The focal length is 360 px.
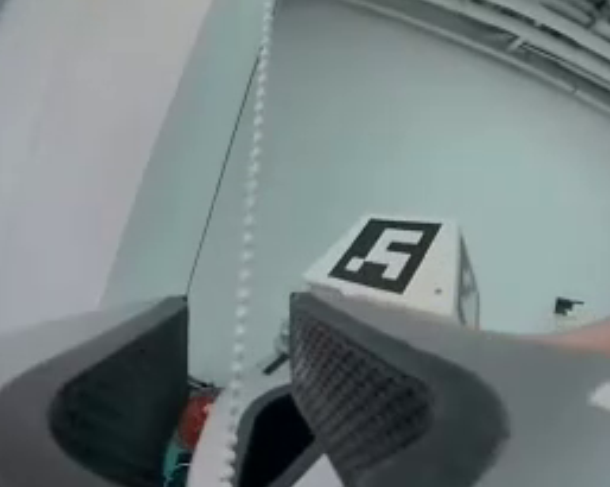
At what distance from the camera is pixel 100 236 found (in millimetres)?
259

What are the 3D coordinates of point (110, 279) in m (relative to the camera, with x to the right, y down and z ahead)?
(-0.150, 0.035, 0.265)

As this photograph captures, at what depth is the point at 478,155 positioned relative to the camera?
205.2 cm

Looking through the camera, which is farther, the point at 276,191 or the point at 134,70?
the point at 276,191

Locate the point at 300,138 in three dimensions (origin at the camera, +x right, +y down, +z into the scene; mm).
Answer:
(-17, -530, 1796)

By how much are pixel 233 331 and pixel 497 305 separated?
148.0 centimetres

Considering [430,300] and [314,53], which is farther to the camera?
[314,53]

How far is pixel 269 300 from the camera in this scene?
1762 millimetres

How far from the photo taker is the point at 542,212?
217.1 cm

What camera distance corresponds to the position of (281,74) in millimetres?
1759

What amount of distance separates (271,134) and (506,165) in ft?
4.815

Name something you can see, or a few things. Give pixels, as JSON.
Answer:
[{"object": "chain", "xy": [255, 167]}]

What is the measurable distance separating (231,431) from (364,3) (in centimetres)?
224.2

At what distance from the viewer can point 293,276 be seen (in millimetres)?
1796

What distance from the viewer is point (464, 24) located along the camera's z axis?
1.963 metres

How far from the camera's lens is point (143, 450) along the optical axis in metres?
0.101

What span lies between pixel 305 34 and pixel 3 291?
1.981 metres

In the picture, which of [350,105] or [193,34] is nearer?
[193,34]
